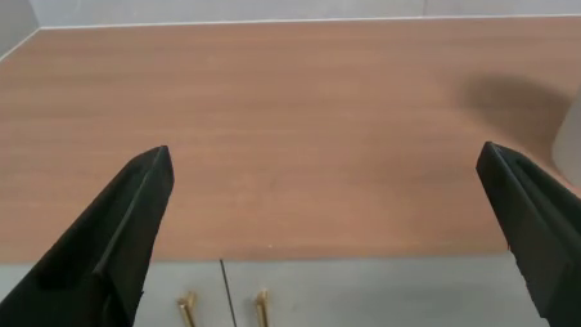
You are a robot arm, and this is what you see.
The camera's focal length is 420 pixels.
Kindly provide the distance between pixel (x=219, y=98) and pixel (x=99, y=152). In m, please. 0.191
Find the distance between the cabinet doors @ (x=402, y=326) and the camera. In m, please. 0.516
